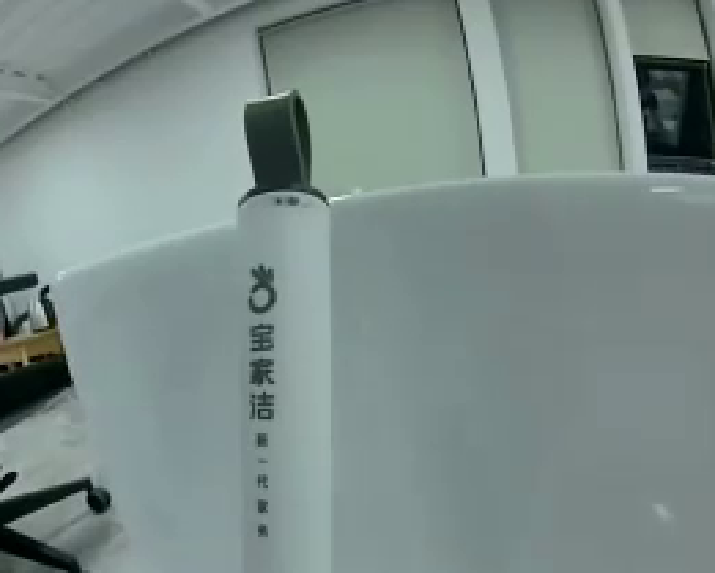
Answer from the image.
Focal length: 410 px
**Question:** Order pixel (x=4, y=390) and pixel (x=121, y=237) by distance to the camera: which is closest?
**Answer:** Pixel (x=4, y=390), by the look of it.

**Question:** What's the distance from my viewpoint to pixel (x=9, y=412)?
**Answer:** Roughly 54.9 cm from the viewpoint.

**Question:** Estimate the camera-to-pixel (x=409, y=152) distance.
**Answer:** Maybe 311.1 cm.

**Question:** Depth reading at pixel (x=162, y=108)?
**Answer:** Its depth is about 338.0 cm.

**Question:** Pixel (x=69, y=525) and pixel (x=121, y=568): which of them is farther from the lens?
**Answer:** I'd go with pixel (x=69, y=525).

